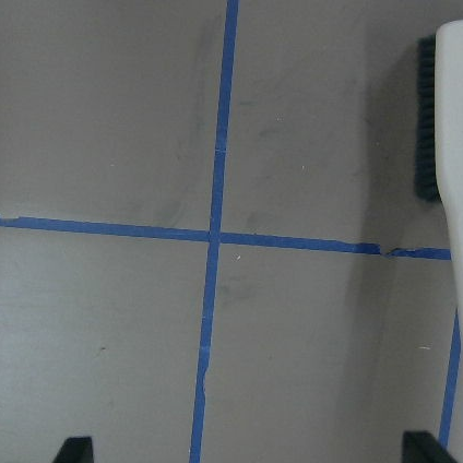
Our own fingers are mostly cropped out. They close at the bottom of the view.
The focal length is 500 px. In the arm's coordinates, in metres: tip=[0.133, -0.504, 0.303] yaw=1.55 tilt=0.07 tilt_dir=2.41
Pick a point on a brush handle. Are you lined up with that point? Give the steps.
Brush handle: at (459, 38)
Where the gripper would land: (206, 313)
Gap right in the image ≈ 0.202 m
Gap up in the image ≈ 0.222 m
Image right, in the arm's axes = (cos(yaw), sin(yaw)) = (cos(1.55), sin(1.55)) = (0.021, 1.000)
Image up, in the arm's axes = (-sin(yaw), cos(yaw)) = (-1.000, 0.021)
Move = gap right × image right + gap up × image up = 0.202 × (0.021, 1.000) + 0.222 × (-1.000, 0.021) = (-0.218, 0.207) m
Target = tip + move = (0.133, -0.504) + (-0.218, 0.207) = (-0.085, -0.297) m
Distance to move = √((-0.218)² + 0.207²) = 0.301 m
Lined up (within 0.02 m)? 0.301 ≥ 0.02, so no
